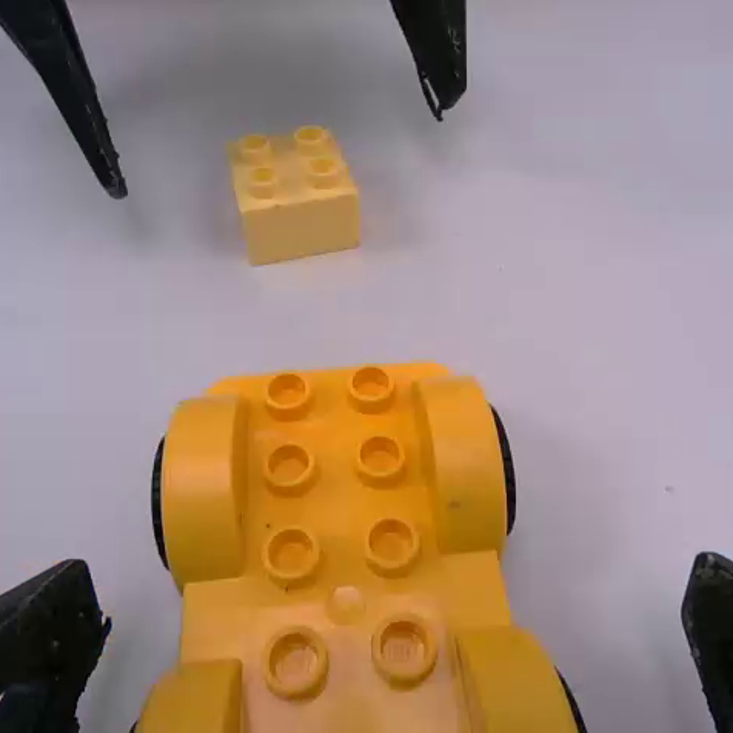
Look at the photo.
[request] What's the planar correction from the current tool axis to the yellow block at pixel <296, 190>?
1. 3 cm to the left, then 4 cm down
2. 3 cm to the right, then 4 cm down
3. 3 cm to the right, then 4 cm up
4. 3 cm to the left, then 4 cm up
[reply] 4
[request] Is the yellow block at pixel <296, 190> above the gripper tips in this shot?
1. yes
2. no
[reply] 1
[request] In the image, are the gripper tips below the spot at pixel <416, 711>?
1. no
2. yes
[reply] 1
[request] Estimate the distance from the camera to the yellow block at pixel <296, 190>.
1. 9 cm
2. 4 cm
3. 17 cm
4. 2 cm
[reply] 3
